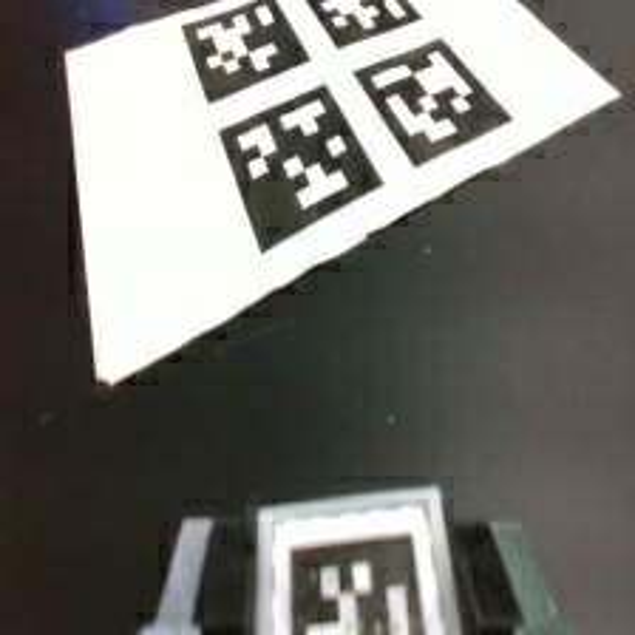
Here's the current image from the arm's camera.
depth from camera for the point at (12, 259)
In cm, please. No need to be exact. approx. 15 cm
I'm wondering how far the point at (109, 307) is from the point at (77, 94). In cm, please. No need to be exact. approx. 9 cm
Depth reading at the point at (109, 307) (cm)? No need to be exact. approx. 14 cm
Along the viewing direction, how far away is the point at (440, 395) (cm)? No need to be exact. approx. 12 cm
how far away is the point at (469, 60) from the camera in this shot
In cm, please. No need to be exact. approx. 20 cm
What's the camera's distance to the point at (77, 94) (cm)? No need to be exact. approx. 20 cm
